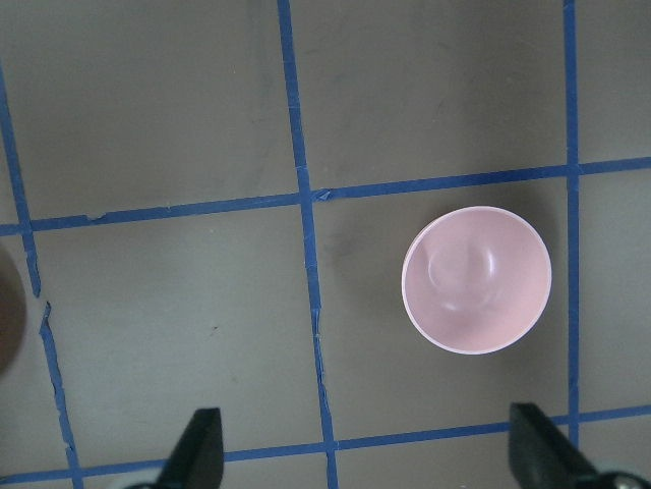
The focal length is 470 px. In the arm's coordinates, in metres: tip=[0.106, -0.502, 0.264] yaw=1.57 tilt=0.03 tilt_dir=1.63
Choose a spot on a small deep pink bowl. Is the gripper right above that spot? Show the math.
Small deep pink bowl: at (478, 267)
Going straight down, the gripper lands at: (333, 281)
Offset right in the picture ≈ 0.130 m
Offset up in the picture ≈ 0.009 m
Picture right, in the arm's axes = (cos(yaw), sin(yaw)) = (cos(1.57), sin(1.57)) = (0.001, 1.000)
Picture up, in the arm's axes = (-sin(yaw), cos(yaw)) = (-1.000, 0.001)
Move = offset right × picture right + offset up × picture up = 0.130 × (0.001, 1.000) + 0.009 × (-1.000, 0.001) = (-0.009, 0.130) m
Goal = tip + move = (0.106, -0.502) + (-0.009, 0.130) = (0.097, -0.372) m
Length of the move = √((-0.009)² + 0.130²) = 0.130 m
Lined up (within 0.02 m)? 0.130 ≥ 0.02, so no
